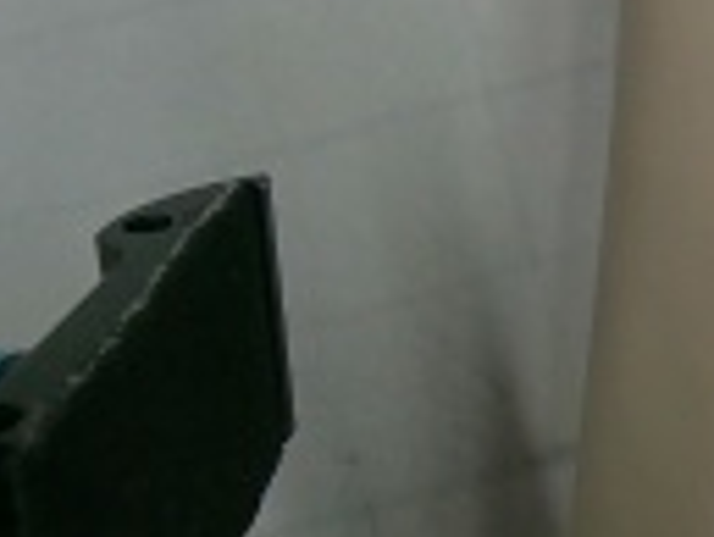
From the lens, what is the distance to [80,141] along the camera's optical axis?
0.465 ft

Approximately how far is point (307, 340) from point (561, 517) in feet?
0.109

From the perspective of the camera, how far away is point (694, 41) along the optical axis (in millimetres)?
125

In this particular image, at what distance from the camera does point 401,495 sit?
0.429 feet

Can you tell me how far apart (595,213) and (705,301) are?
1.6 cm

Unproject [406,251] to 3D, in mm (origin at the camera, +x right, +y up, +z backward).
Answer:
(6, 2, -133)

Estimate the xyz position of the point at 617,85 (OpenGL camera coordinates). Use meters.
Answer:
(0.029, 0.020, -0.129)

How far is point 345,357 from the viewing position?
0.438ft

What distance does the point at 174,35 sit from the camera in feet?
0.462

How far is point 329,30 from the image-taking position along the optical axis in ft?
0.451

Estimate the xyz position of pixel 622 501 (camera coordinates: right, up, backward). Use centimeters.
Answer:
(2.7, -2.4, -12.1)

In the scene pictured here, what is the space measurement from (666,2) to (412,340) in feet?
0.151

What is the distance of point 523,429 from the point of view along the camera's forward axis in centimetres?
12.8

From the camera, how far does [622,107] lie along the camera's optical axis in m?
0.127

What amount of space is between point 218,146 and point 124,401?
0.066 m

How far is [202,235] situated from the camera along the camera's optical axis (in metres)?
0.088

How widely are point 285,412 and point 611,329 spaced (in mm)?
38

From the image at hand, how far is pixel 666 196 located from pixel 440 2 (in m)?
0.034
